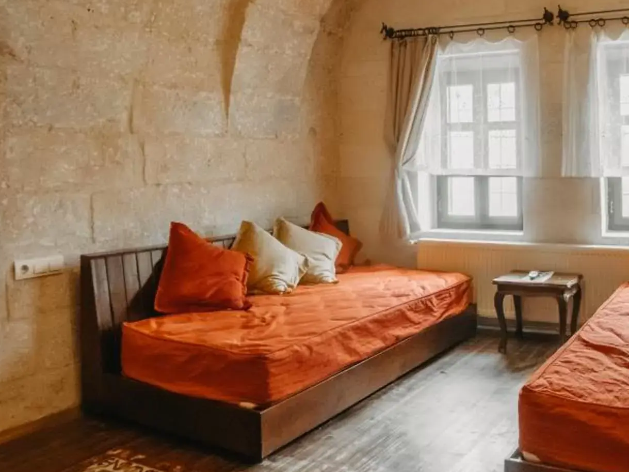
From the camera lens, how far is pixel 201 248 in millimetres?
4333

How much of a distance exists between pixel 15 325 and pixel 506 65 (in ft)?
12.1

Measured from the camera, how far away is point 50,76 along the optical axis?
3790 mm

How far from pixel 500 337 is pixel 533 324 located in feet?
1.09

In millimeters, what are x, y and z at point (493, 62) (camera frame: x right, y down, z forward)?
(1477, -1427, 4954)

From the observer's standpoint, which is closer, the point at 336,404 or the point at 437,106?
the point at 336,404

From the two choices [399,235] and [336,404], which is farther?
[399,235]

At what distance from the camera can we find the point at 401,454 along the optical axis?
10.3 ft

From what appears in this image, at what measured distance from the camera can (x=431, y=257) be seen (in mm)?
5237

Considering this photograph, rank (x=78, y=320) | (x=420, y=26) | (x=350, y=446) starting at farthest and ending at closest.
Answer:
(x=420, y=26), (x=78, y=320), (x=350, y=446)

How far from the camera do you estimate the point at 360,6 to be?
5.54 m

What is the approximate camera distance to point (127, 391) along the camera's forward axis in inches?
151

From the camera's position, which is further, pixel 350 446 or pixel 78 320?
pixel 78 320

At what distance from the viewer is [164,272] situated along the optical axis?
425 centimetres

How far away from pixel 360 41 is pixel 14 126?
115 inches

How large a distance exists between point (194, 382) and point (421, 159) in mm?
2761

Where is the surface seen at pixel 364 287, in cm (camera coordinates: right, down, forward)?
(39, 34, 456)

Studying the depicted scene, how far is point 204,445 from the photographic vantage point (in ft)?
11.4

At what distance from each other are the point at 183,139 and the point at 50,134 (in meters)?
0.91

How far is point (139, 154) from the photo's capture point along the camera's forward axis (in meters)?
4.31

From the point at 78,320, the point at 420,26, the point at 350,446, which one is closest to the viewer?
the point at 350,446

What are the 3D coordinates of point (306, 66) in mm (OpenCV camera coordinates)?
(-31, -1421, 5321)

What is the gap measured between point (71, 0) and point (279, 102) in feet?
5.99
